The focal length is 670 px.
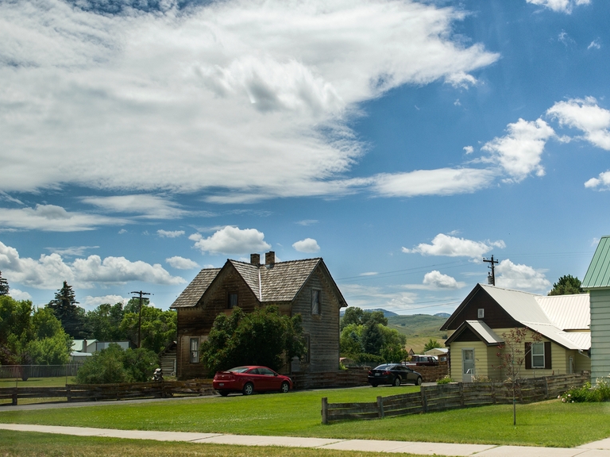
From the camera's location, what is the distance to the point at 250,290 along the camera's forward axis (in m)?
47.2

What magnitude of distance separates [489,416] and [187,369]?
32809 millimetres

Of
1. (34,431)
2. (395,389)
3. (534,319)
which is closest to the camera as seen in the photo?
(34,431)

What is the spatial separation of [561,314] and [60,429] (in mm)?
37642

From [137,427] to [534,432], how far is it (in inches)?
439

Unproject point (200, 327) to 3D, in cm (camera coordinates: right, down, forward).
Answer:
(-770, 730, 4933)

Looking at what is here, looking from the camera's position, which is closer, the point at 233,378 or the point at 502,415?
the point at 502,415

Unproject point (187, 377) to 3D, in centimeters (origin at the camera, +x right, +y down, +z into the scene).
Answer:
(-871, 1100, 4935)

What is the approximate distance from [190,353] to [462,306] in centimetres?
2010

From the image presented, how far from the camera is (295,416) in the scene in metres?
22.4

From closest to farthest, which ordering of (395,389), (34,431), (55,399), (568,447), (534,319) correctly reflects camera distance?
(568,447), (34,431), (55,399), (395,389), (534,319)

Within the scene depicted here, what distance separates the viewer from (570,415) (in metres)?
20.3

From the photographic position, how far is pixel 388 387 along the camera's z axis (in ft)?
138

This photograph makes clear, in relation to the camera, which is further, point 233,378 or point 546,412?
point 233,378

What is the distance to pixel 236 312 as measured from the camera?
42.6 metres

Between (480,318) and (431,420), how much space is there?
27.4 metres

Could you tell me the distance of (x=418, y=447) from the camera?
14389mm

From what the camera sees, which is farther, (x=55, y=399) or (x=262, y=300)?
(x=262, y=300)

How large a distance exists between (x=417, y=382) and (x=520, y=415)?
85.2 feet

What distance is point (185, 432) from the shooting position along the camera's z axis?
18.5 meters

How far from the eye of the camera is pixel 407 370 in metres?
45.2

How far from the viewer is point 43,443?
15.7 metres

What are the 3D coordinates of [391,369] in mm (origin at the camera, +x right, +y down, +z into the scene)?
(5696, 9246, 43908)
